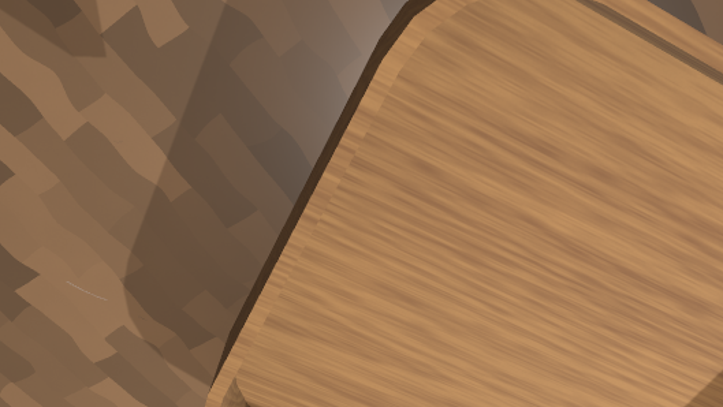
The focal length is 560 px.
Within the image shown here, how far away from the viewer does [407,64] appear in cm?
17.4

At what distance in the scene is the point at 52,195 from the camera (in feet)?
0.657

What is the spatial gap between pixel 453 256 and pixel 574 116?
0.204ft

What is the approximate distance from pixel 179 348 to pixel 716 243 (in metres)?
0.207

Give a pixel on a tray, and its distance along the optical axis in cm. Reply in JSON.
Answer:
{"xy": [526, 241], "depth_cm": 20.0}

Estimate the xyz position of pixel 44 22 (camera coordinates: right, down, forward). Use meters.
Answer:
(-0.100, -0.057, 0.175)

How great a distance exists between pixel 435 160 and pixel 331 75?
0.044 metres

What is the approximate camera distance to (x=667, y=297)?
210 millimetres

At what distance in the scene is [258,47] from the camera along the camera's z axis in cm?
17.8

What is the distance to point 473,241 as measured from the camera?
7.89 inches

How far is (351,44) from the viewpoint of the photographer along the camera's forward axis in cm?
17.8

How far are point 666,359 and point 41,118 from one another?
0.811ft

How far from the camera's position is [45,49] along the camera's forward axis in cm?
17.8

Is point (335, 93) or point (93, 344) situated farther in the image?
point (93, 344)

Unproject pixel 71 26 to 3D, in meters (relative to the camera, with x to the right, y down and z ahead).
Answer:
(-0.091, -0.056, 0.175)

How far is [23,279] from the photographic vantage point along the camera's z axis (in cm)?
21.5
